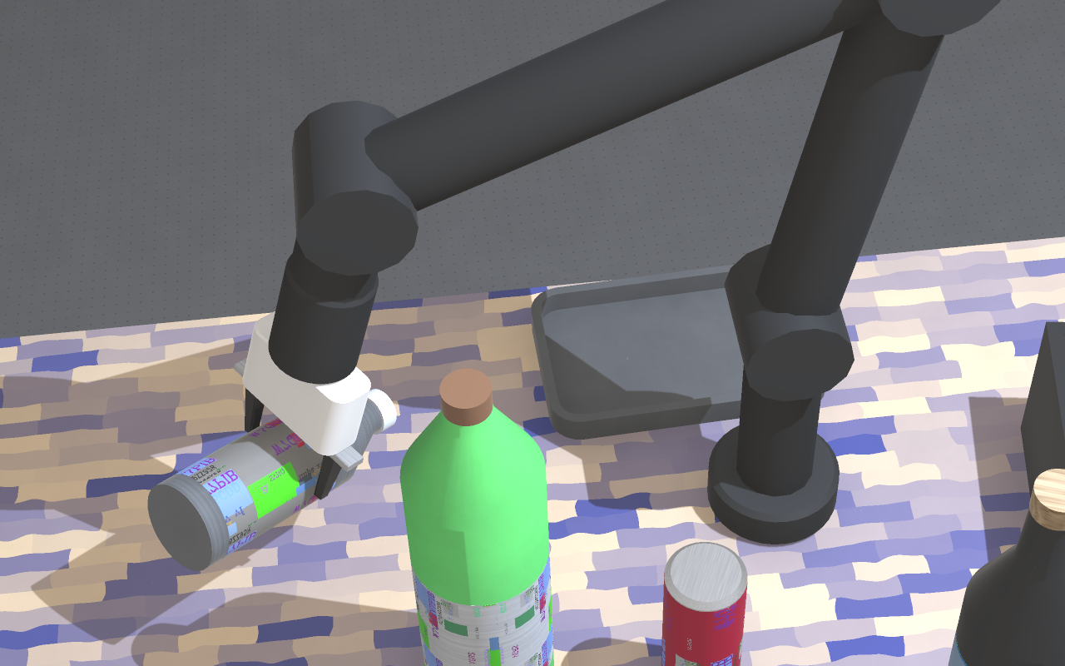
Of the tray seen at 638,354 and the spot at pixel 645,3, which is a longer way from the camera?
spot at pixel 645,3

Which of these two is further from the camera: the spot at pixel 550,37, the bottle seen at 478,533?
spot at pixel 550,37

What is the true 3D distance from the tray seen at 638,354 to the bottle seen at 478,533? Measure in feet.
1.4

